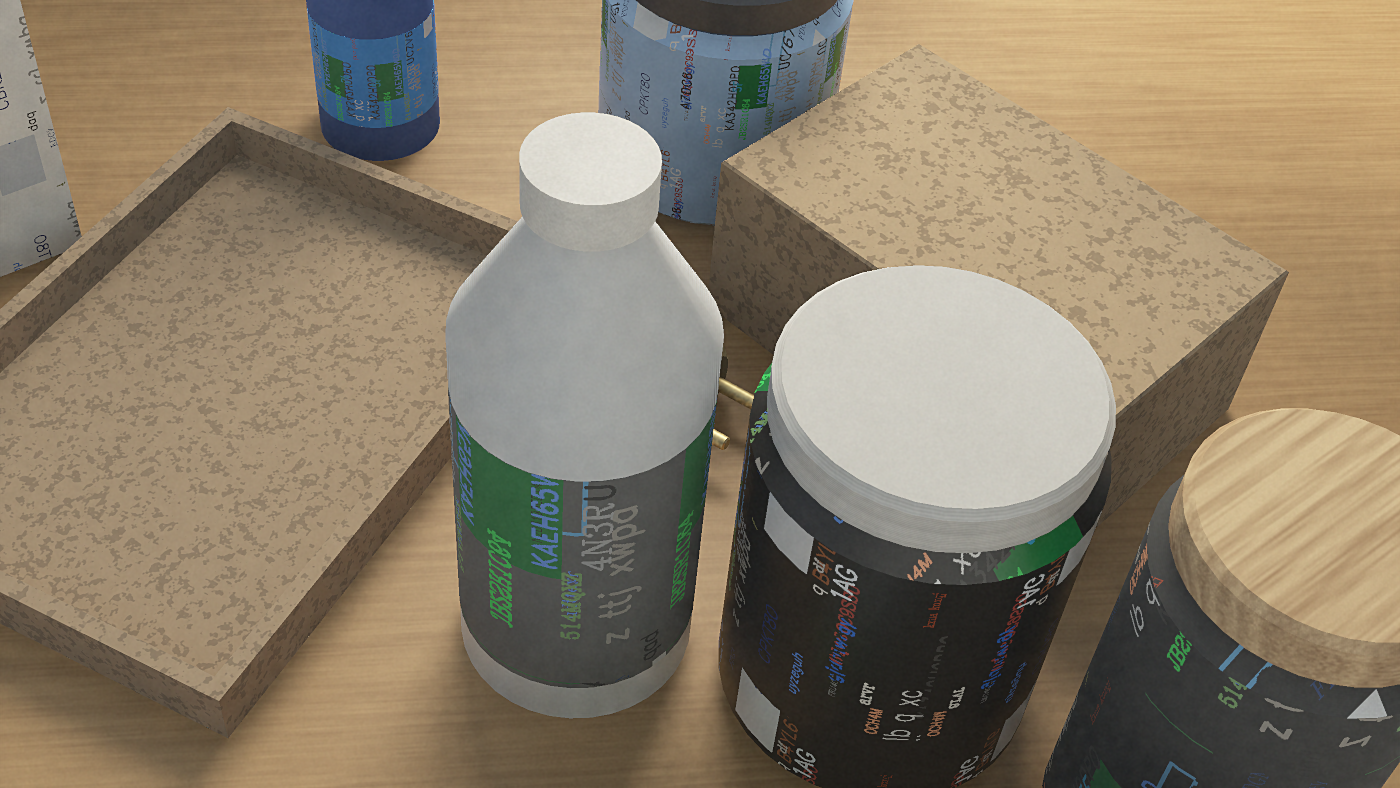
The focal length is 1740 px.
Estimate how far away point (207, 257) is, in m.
0.57
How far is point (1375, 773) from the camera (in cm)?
37.5
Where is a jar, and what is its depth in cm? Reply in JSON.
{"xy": [910, 525], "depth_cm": 37.4}
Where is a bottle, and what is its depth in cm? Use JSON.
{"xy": [581, 429], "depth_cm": 38.2}
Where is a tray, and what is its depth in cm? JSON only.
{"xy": [225, 410], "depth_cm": 52.9}
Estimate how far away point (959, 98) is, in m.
0.56
